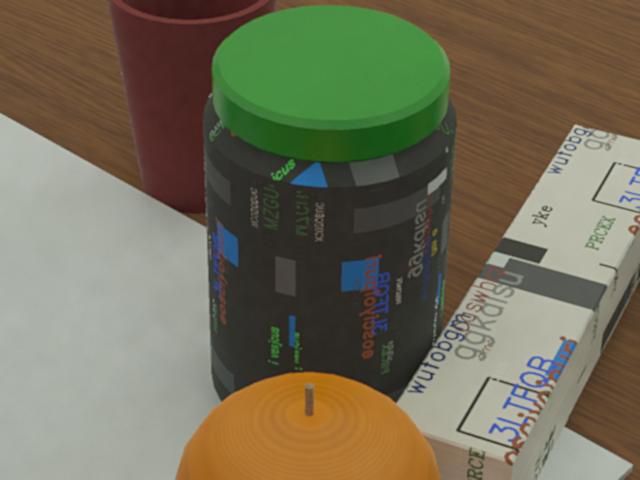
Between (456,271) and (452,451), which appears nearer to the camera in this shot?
(452,451)

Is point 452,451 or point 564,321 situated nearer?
point 452,451

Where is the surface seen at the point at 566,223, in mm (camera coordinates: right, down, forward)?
(89, -6, 623)

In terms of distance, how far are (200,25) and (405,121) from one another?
146 millimetres

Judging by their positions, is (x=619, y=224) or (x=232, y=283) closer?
(x=232, y=283)

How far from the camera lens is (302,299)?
53.5cm

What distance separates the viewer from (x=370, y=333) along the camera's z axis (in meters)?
0.55

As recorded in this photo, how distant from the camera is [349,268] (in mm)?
528

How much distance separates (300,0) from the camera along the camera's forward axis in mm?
834

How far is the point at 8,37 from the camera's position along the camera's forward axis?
0.80 metres

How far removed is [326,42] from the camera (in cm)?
53.8

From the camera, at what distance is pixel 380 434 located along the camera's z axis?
0.48 meters

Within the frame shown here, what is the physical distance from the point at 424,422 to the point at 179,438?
92 mm

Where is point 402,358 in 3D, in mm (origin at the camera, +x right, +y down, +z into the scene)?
(27, 38, 559)

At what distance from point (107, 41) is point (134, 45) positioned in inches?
6.28

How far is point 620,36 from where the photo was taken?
31.89 inches

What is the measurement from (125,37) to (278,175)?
15.8 centimetres

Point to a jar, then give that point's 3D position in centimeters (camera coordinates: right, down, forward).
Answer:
(327, 198), at (0.2, -1.2, 51.2)
